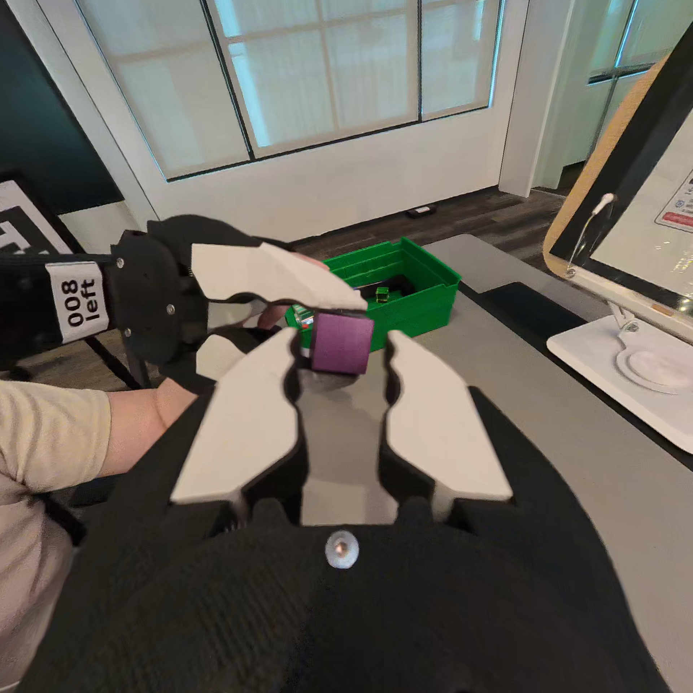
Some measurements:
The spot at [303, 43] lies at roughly 2.129m from the camera.
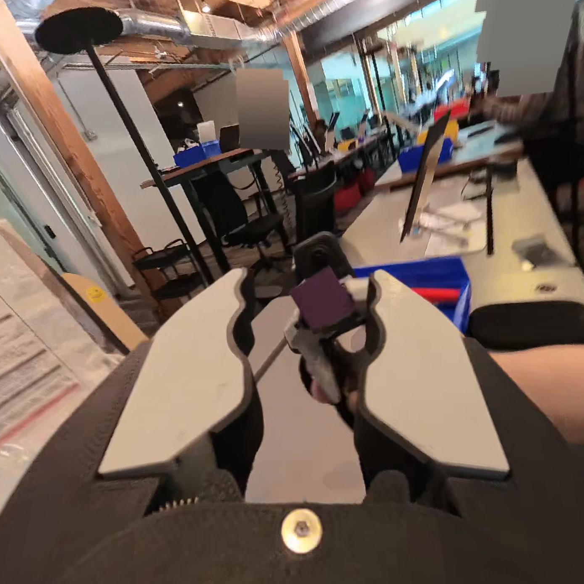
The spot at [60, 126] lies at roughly 2.673m from the camera.
